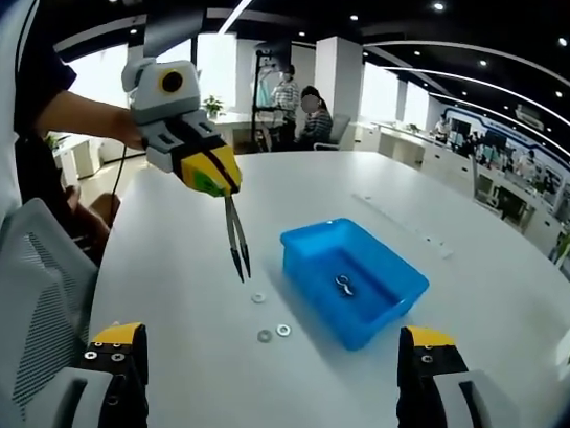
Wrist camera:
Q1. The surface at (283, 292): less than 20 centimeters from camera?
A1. No.

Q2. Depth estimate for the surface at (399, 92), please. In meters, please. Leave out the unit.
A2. 4.676

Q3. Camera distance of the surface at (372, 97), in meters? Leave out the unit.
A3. 4.432

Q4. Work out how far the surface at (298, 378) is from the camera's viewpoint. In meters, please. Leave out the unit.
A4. 0.162

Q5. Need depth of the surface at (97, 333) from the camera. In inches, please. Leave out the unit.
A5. 6.2

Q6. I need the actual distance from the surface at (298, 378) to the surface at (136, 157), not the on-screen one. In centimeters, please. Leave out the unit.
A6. 470.8

